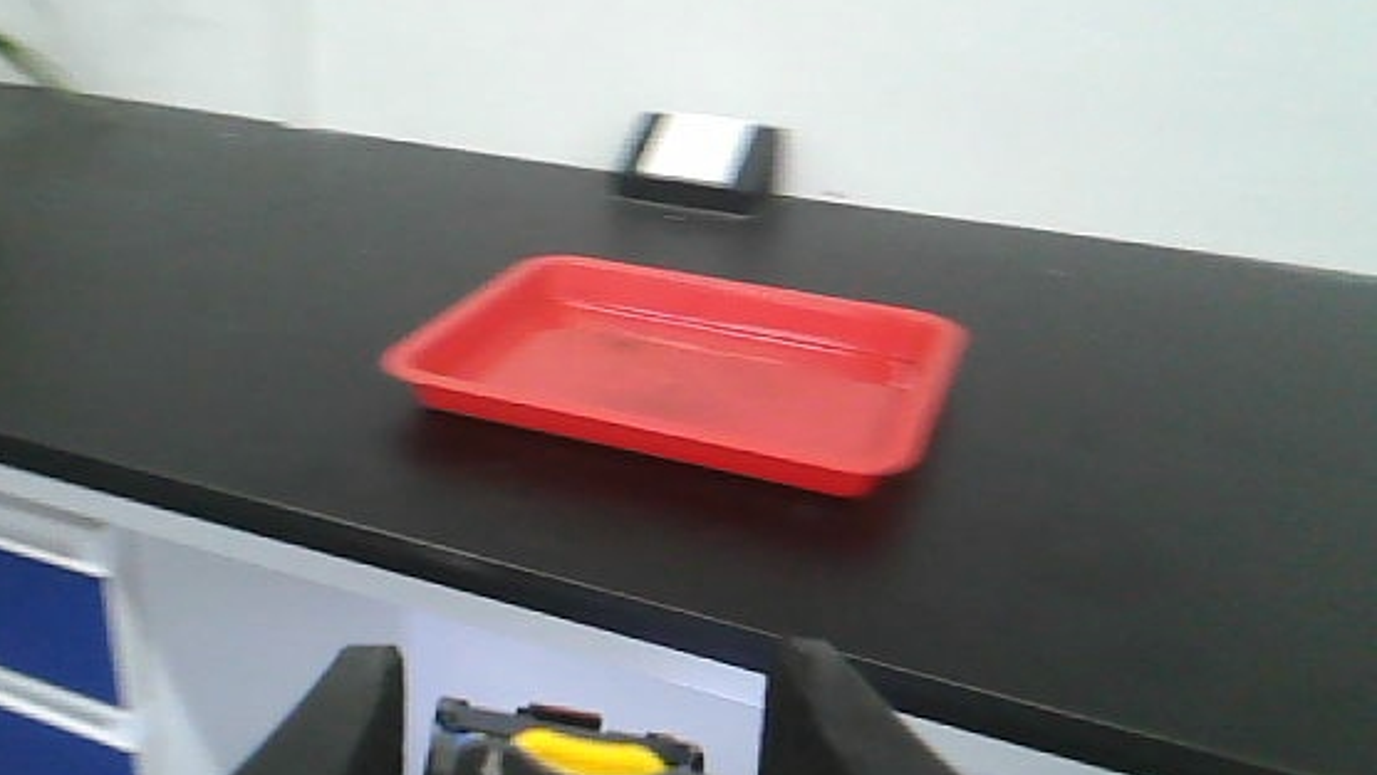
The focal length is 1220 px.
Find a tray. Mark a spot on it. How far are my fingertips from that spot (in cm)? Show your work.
Where the fingertips would meet: pixel (582, 736), depth ≈ 12.0 cm
Tray: pixel (791, 387), depth ≈ 84.0 cm
Ahead = object depth − fingertip depth = 84.0 − 12.0 = 72.0 cm
Right of the fingertips ≈ 14.4 cm
Down from the fingertips ≈ -6.0 cm
Distance = √(ahead² + right² + down²) = √(72.0² + 14.4² + (-6.0)²) = 73.7 cm
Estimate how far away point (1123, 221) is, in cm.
115.8
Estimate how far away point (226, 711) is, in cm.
89.5
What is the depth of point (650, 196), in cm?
123.5
